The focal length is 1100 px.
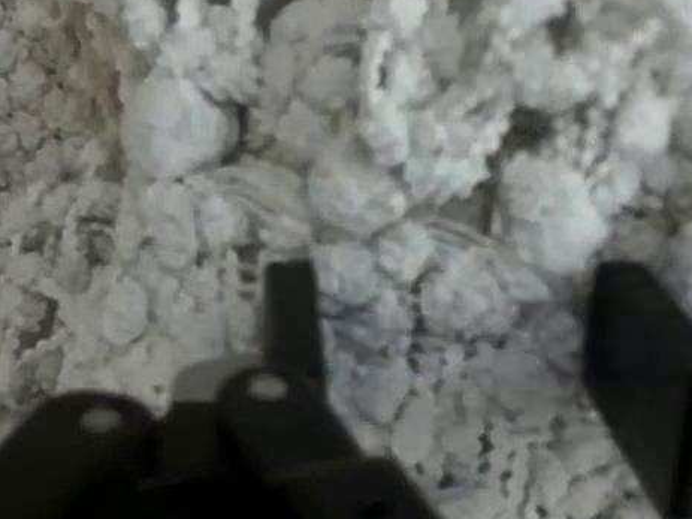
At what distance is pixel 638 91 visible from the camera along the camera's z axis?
6.21 inches

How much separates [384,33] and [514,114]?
23mm

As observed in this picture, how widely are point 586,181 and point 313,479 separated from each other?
75 millimetres

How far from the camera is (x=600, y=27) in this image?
0.517 feet

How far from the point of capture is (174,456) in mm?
120

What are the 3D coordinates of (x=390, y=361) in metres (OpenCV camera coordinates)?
(0.006, 0.015, 0.163)

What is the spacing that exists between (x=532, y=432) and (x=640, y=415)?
0.071 ft

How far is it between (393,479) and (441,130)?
66mm

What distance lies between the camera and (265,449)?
0.370 feet

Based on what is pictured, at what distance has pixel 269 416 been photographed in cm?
12.0

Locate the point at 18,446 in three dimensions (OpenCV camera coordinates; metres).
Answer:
(-0.034, 0.019, 0.111)

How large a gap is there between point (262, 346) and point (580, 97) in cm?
5.7

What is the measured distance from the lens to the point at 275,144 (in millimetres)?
172

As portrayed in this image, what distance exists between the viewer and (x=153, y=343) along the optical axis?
173 mm

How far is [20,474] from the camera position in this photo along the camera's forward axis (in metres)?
0.106

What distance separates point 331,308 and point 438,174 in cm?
2.7

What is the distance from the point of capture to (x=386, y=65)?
156mm

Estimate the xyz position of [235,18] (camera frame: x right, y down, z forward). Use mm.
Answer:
(-17, -38, 169)
